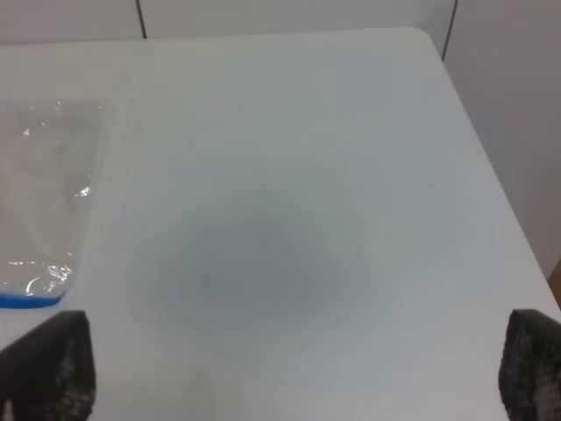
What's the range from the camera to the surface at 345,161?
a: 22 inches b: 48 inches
a
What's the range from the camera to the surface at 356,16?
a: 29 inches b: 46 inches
a
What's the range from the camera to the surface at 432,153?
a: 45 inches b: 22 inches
b
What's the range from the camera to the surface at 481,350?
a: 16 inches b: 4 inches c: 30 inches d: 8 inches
a
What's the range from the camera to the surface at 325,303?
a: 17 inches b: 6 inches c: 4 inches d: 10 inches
a
